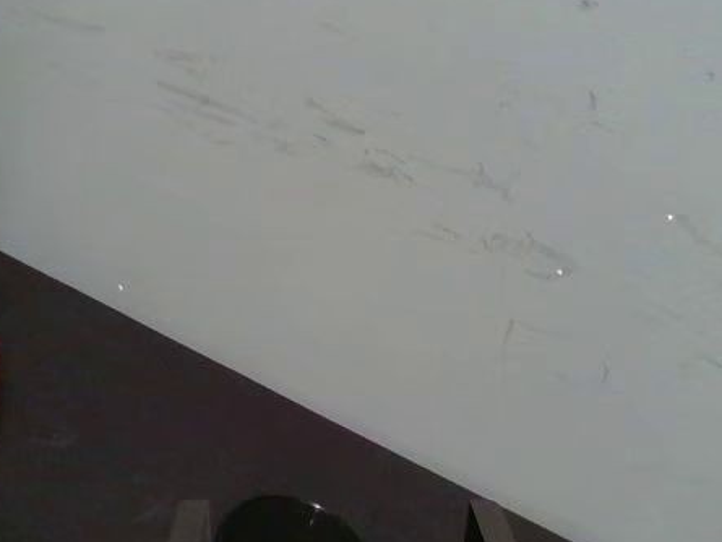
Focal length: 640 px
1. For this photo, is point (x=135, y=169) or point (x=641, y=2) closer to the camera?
Point (x=641, y=2).
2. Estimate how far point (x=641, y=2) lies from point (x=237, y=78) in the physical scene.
About 22.7cm.
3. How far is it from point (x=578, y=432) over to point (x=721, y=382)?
About 8.6cm.
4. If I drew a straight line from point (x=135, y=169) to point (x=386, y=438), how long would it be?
About 25.5cm.
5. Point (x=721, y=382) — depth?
About 38.4cm.
